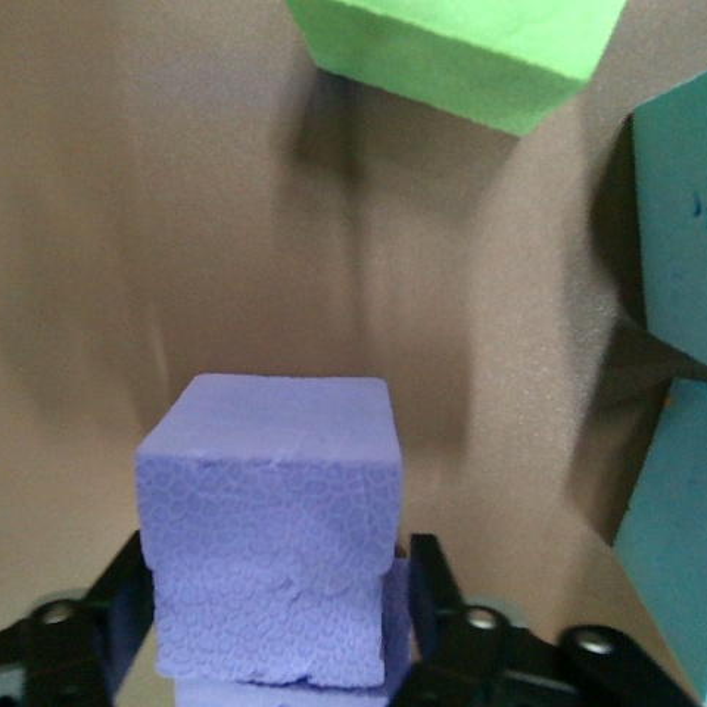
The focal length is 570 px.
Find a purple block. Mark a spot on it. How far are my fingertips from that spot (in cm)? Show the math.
Where the fingertips would meet: pixel (285, 575), depth ≈ 16.4 cm
Purple block: pixel (270, 554), depth ≈ 12.6 cm
Forward = object depth - fingertip depth = 12.6 - 16.4 = -3.8 cm
Right of the fingertips ≈ -0.1 cm
Down from the fingertips ≈ -1.9 cm
Distance = √(forward² + right² + down²) = √((-3.8)² + (-0.1)² + (-1.9)²) = 4.2 cm
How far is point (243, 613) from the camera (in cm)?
13.0
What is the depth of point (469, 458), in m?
0.178
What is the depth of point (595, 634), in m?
0.103
